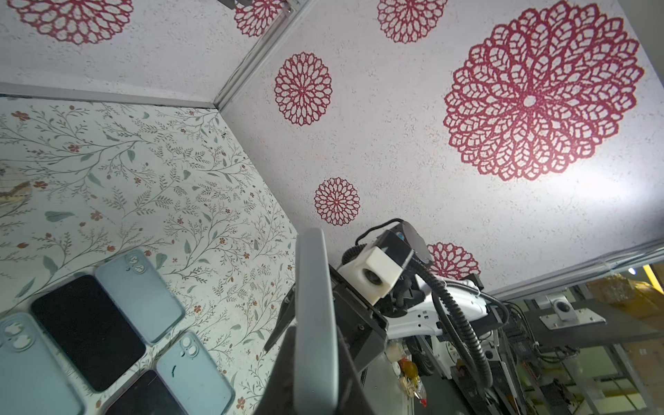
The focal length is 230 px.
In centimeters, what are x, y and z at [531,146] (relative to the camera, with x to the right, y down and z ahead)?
(57.5, -14.7, 61.8)

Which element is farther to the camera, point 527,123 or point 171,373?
point 527,123

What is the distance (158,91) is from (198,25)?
20.9cm

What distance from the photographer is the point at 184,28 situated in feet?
1.821

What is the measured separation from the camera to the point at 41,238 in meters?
0.336

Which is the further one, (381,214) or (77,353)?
(381,214)

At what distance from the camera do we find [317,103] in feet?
2.530

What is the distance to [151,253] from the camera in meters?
0.437

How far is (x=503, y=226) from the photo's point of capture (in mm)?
696

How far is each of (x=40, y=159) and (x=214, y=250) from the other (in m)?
0.318

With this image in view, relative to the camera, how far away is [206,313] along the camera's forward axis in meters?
0.463

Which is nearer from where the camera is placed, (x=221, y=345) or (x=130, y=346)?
(x=130, y=346)

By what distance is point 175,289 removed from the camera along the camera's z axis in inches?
17.33

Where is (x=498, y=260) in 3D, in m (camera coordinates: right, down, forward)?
(0.573, 0.163, 0.729)

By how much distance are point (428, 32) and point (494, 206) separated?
0.499 meters

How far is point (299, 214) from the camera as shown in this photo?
91.8 cm

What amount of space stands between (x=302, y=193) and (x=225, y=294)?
461mm
